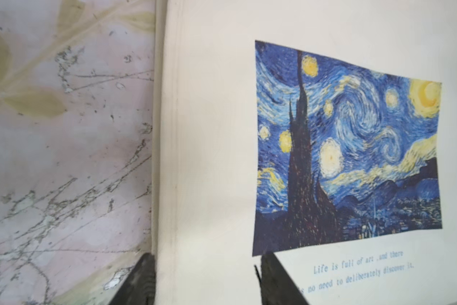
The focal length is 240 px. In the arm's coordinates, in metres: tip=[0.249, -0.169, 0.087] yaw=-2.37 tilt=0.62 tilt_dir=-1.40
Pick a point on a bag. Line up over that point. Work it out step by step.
Bag: pixel (316, 12)
Spot straight below the gripper: (173, 221)
Gap right in the image ≈ 0.124 m
Gap up in the image ≈ 0.143 m
Image right, in the arm's axes = (cos(yaw), sin(yaw)) = (cos(-2.37), sin(-2.37)) = (-0.717, -0.697)
Image up, in the arm's axes = (-sin(yaw), cos(yaw)) = (0.697, -0.717)
Move = gap right × image right + gap up × image up = 0.124 × (-0.717, -0.697) + 0.143 × (0.697, -0.717) = (0.011, -0.189) m
Goal = tip + move = (0.249, -0.169) + (0.011, -0.189) = (0.260, -0.358) m
Distance to move = √(0.011² + (-0.189)²) = 0.189 m
Already lined up (within 0.02 m)? 0.189 ≥ 0.02, so no
